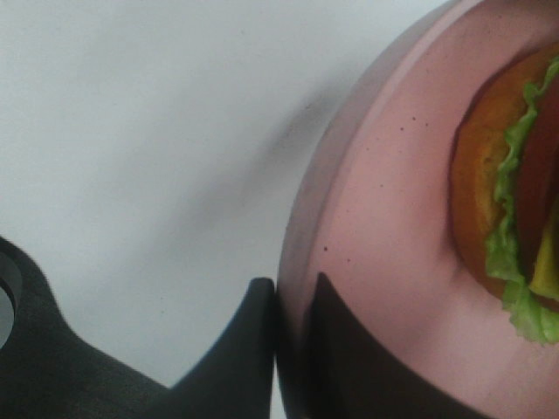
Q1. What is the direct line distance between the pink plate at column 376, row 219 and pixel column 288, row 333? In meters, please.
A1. ~0.049 m

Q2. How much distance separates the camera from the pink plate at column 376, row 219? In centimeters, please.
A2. ~12.9 cm

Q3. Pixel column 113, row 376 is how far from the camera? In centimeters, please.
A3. ~24.9 cm

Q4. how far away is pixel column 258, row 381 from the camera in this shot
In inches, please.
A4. ~2.7 in

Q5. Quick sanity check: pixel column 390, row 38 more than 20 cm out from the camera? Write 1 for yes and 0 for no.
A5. 1

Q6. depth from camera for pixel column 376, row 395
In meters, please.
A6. ~0.065 m

